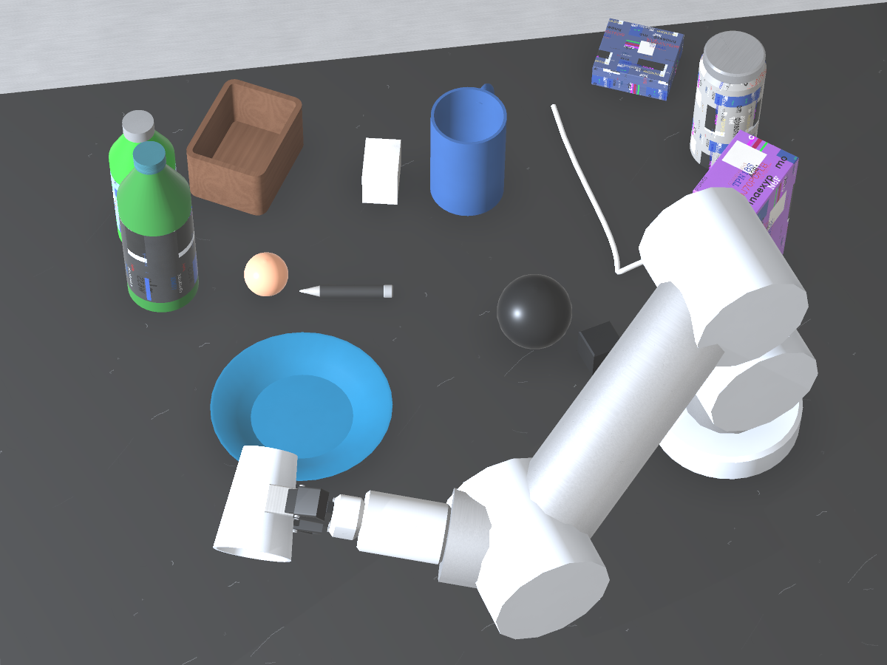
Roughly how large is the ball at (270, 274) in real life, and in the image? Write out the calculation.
Actual span ≈ 4.2 cm
Opposite edges: (244, 274), (287, 274)
Span in the image = 287 - 244 = 43 px
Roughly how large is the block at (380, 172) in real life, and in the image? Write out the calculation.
Actual span ≈ 6.4 cm
Opposite edges: (379, 203), (383, 139)
Span in the image = √((383 - 379)² + (203 - 139)²) = 64 px
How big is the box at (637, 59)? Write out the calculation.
Actual span ≈ 8.2 cm
Opposite edges: (598, 50), (676, 68)
Span in the image = √((676 - 598)² + (68 - 50)²) = 80 px
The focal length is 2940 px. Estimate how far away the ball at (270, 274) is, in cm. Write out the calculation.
Depth = focal length × actual span / span in the image = 2940 × 4.2 / 43 = 287.2 cm
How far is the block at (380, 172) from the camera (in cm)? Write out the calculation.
Depth = focal length × actual span / span in the image = 2940 × 6.4 / 64 = 294.0 cm
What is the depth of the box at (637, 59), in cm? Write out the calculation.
Depth = focal length × actual span / span in the image = 2940 × 8.2 / 80 = 301.3 cm
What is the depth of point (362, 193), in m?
2.923
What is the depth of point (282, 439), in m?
2.757
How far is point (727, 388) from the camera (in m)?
2.621
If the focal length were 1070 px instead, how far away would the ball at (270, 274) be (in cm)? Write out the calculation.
Depth = focal length × actual span / span in the image = 1070 × 4.2 / 43 = 104.5 cm
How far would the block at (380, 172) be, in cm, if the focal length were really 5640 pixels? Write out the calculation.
Depth = focal length × actual span / span in the image = 5640 × 6.4 / 64 = 564.0 cm
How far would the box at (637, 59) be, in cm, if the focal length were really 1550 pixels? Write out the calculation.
Depth = focal length × actual span / span in the image = 1550 × 8.2 / 80 = 158.9 cm
